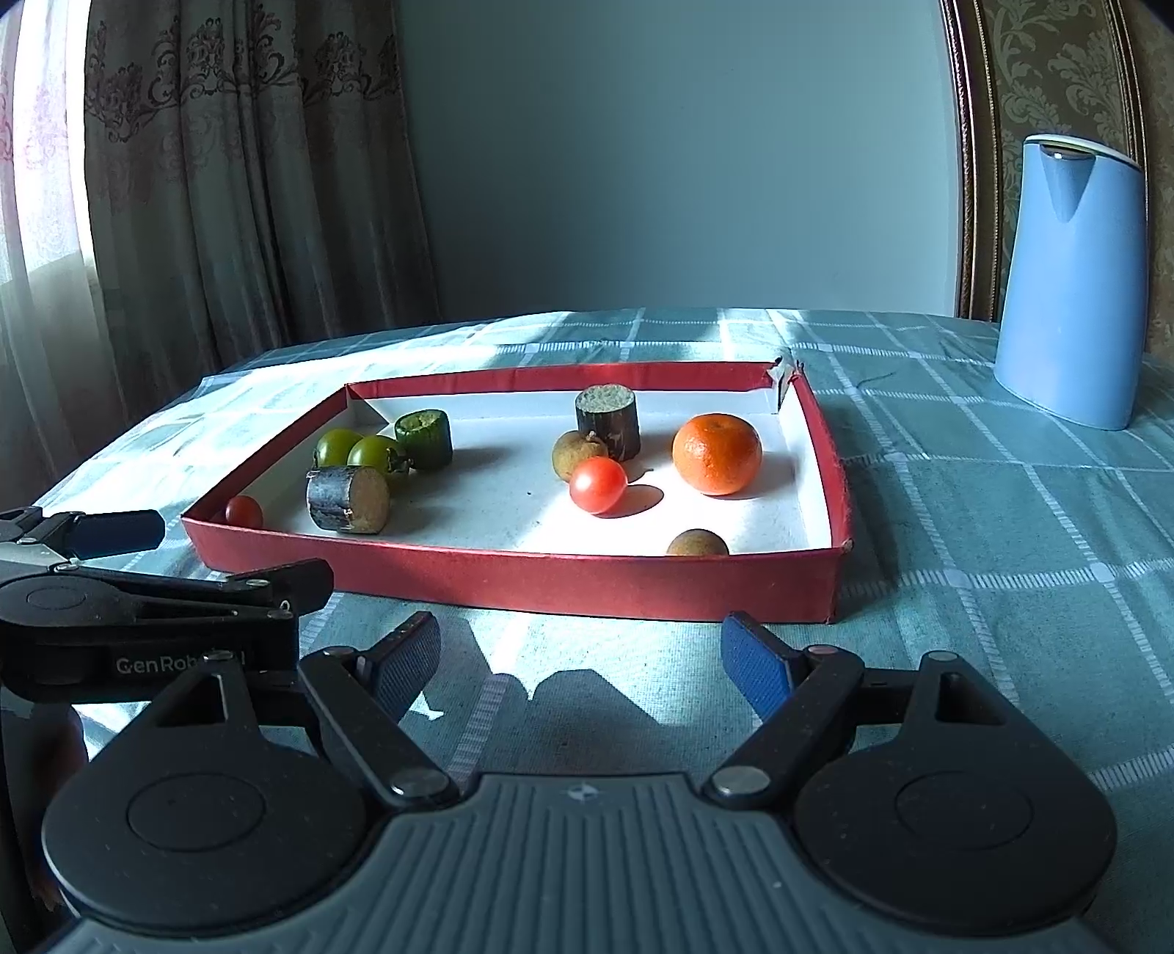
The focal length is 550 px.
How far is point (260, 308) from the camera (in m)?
0.89
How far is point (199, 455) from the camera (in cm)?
39.8
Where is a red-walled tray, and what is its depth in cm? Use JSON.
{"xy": [789, 584], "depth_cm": 17.7}
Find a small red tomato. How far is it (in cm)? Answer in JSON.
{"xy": [596, 481], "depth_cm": 25.5}
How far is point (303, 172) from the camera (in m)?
0.88
